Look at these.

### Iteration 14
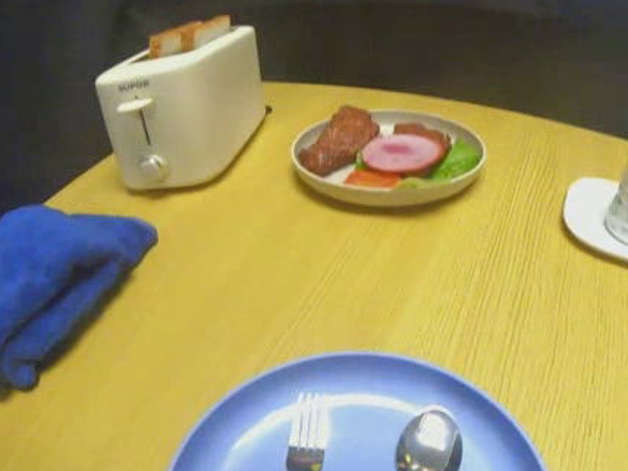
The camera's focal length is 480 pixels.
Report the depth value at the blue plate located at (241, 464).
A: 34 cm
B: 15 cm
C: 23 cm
C
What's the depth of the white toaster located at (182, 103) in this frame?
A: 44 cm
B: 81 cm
A
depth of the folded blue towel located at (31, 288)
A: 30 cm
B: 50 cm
A
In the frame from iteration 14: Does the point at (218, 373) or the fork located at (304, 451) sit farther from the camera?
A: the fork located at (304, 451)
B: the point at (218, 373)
B

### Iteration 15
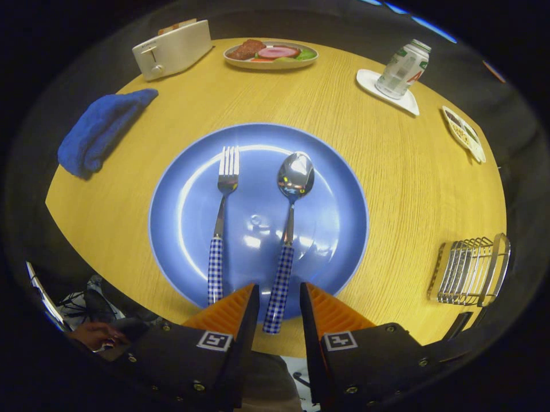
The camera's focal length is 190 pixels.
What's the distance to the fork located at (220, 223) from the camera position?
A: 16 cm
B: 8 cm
A
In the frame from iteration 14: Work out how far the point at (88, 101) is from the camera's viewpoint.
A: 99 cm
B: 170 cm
A
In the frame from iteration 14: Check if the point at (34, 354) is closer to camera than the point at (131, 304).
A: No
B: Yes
B

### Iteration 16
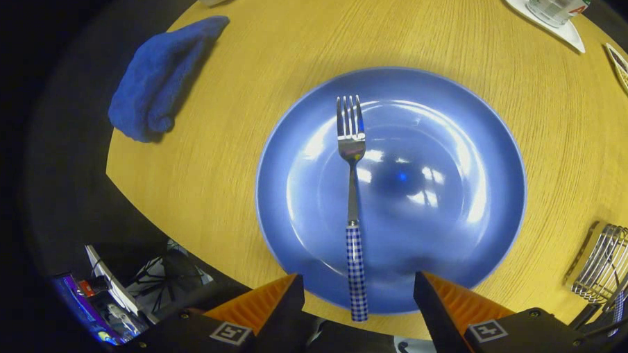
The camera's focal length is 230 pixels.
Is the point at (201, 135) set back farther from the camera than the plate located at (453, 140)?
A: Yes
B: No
A
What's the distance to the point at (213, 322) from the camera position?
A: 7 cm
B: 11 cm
A

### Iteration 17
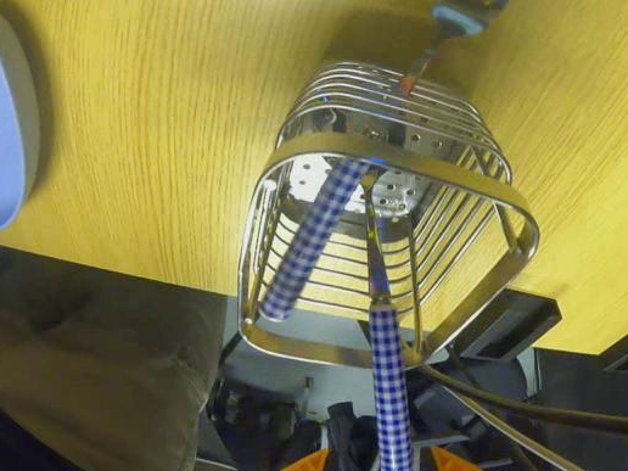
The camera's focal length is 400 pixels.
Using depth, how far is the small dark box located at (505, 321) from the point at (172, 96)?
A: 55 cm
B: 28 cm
B
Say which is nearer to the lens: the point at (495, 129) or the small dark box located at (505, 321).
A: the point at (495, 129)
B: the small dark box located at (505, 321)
A
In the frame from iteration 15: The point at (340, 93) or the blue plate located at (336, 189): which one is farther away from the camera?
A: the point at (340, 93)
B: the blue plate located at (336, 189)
A
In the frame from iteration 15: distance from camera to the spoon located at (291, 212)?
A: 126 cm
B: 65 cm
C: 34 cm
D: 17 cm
D
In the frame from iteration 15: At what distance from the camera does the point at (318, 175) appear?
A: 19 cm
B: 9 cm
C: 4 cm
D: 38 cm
A
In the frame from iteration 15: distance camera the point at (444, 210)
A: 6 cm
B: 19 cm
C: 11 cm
B
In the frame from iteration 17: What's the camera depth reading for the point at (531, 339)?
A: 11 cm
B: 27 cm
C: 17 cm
B
